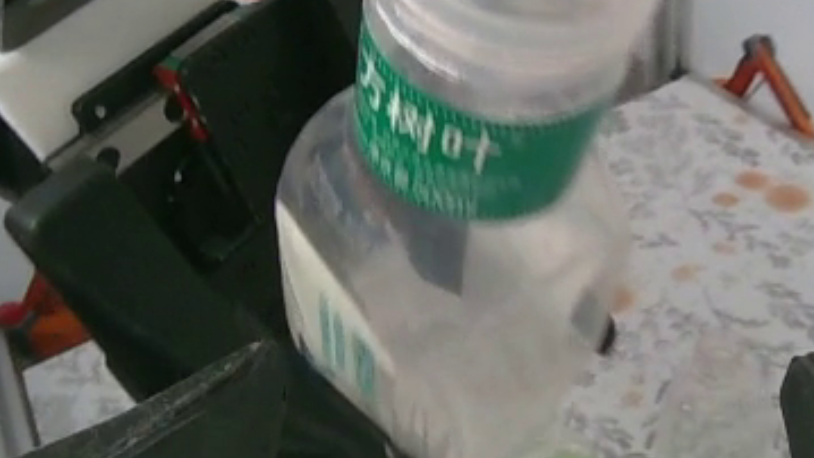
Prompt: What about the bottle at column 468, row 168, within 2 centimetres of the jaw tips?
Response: Nope.

